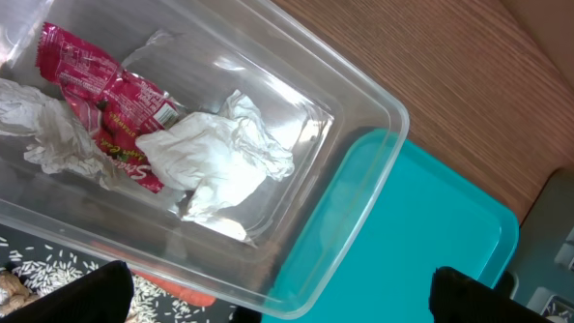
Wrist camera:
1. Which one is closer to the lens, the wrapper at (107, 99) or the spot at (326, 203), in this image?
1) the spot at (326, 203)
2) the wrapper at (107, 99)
2
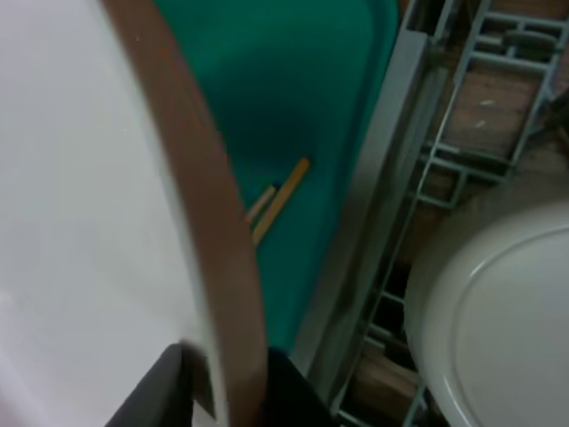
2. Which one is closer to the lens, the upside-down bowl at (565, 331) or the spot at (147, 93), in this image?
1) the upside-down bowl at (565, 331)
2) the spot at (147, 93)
2
